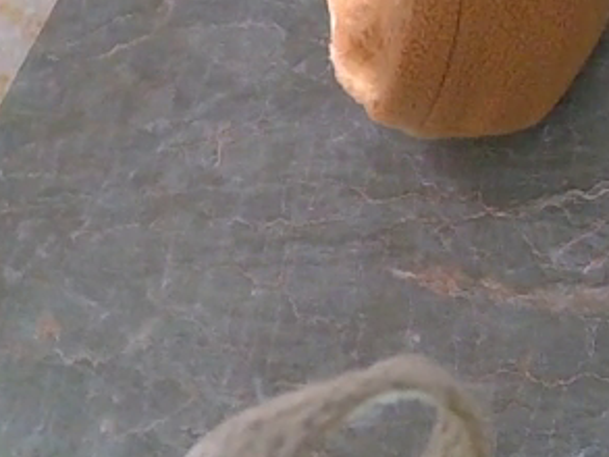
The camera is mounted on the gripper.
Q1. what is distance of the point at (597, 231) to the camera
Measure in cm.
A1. I'd say 27.6 cm.

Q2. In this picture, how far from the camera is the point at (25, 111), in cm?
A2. It's about 54.7 cm away.

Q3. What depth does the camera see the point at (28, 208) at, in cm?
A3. About 50.5 cm from the camera.

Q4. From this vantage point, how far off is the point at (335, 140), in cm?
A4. Its depth is about 36.9 cm.

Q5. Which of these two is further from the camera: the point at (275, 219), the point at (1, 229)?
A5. That would be the point at (1, 229).

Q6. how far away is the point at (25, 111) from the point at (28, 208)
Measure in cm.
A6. They're about 7.7 cm apart.

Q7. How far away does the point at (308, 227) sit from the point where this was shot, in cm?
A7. It's roughly 36.0 cm from the lens.

